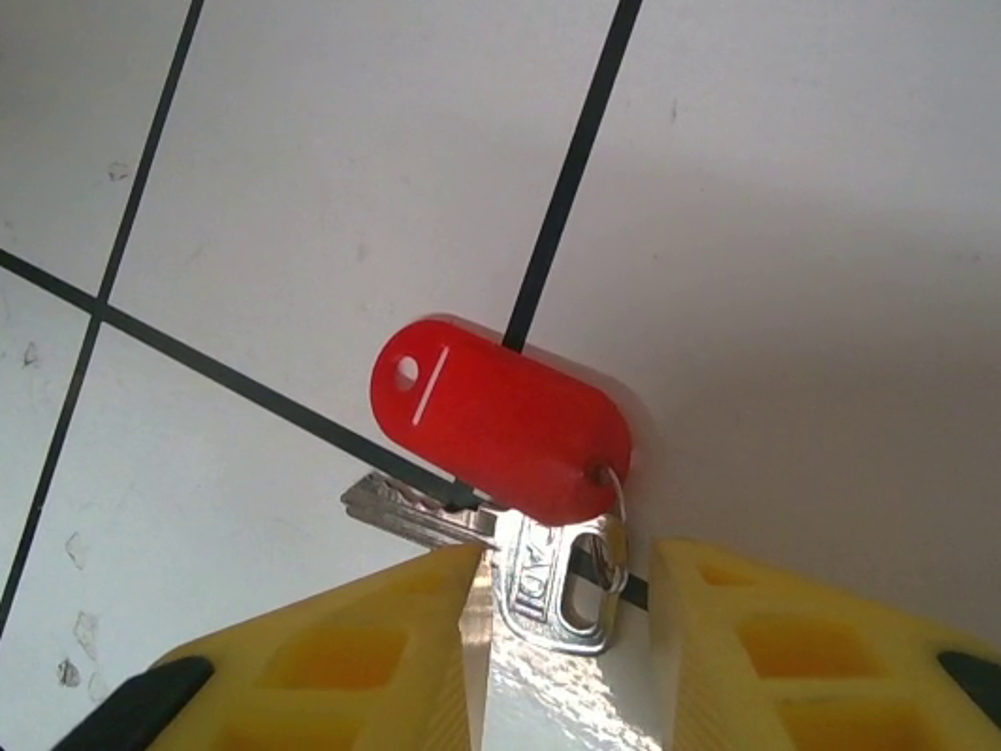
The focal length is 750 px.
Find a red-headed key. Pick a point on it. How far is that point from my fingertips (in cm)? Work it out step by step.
Where the fingertips would meet: at (569, 581), depth ≈ 9.3 cm
Red-headed key: at (525, 431), depth ≈ 11.2 cm
Ahead = object depth − fingertip depth = 11.2 − 9.3 = 1.9 cm
Right of the fingertips ≈ -0.6 cm
Down from the fingertips ≈ -1.6 cm
Straight-line distance = √(ahead² + right² + down²) = √(1.9² + (-0.6)² + (-1.6)²) = 2.6 cm
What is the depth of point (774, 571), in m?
0.079
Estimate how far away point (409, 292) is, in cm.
13.1
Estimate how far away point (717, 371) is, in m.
0.109
